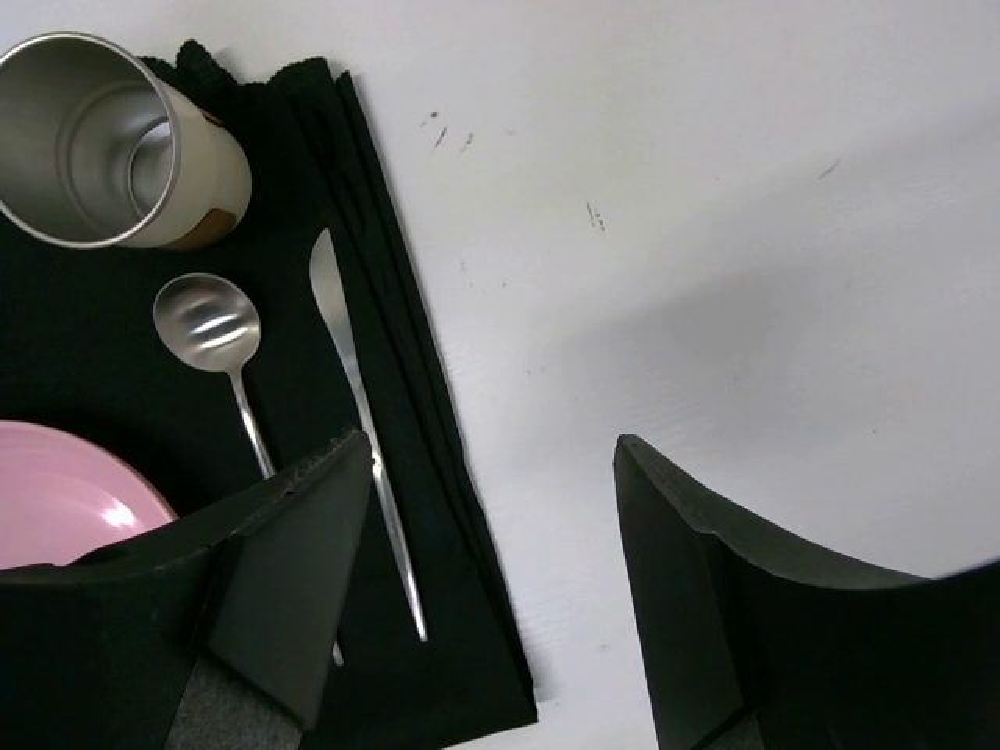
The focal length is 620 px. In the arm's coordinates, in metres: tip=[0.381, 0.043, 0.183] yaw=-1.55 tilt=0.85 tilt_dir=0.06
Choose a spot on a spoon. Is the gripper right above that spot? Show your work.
Spoon: pixel (207, 321)
Where the gripper would land: (519, 399)
Offset right in the picture ≈ -0.149 m
Offset up in the picture ≈ 0.039 m
Picture right, in the arm's axes = (cos(yaw), sin(yaw)) = (cos(-1.55), sin(-1.55)) = (0.021, -1.000)
Picture up, in the arm's axes = (-sin(yaw), cos(yaw)) = (1.000, 0.021)
Move = offset right × picture right + offset up × picture up = -0.149 × (0.021, -1.000) + 0.039 × (1.000, 0.021) = (0.036, 0.150) m
Target = tip + move = (0.381, 0.043) + (0.036, 0.150) = (0.417, 0.193) m
Distance to move = √(0.036² + 0.150²) = 0.154 m
Lined up (within 0.02 m)? 0.154 ≥ 0.02, so no
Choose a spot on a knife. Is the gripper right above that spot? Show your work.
Knife: pixel (324, 272)
Where the gripper would land: (519, 399)
Offset right in the picture ≈ -0.098 m
Offset up in the picture ≈ 0.064 m
Picture right, in the arm's axes = (cos(yaw), sin(yaw)) = (cos(-1.55), sin(-1.55)) = (0.021, -1.000)
Picture up, in the arm's axes = (-sin(yaw), cos(yaw)) = (1.000, 0.021)
Move = offset right × picture right + offset up × picture up = -0.098 × (0.021, -1.000) + 0.064 × (1.000, 0.021) = (0.062, 0.099) m
Target = tip + move = (0.381, 0.043) + (0.062, 0.099) = (0.443, 0.142) m
Distance to move = √(0.062² + 0.099²) = 0.117 m
Lined up (within 0.02 m)? 0.117 ≥ 0.02, so no
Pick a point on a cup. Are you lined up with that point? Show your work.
Cup: pixel (113, 160)
Where the gripper would land: (519, 399)
Offset right in the picture ≈ -0.193 m
Offset up in the picture ≈ 0.115 m
Picture right, in the arm's axes = (cos(yaw), sin(yaw)) = (cos(-1.55), sin(-1.55)) = (0.021, -1.000)
Picture up, in the arm's axes = (-sin(yaw), cos(yaw)) = (1.000, 0.021)
Move = offset right × picture right + offset up × picture up = -0.193 × (0.021, -1.000) + 0.115 × (1.000, 0.021) = (0.111, 0.195) m
Target = tip + move = (0.381, 0.043) + (0.111, 0.195) = (0.492, 0.238) m
Distance to move = √(0.111² + 0.195²) = 0.224 m
Lined up (within 0.02 m)? 0.224 ≥ 0.02, so no
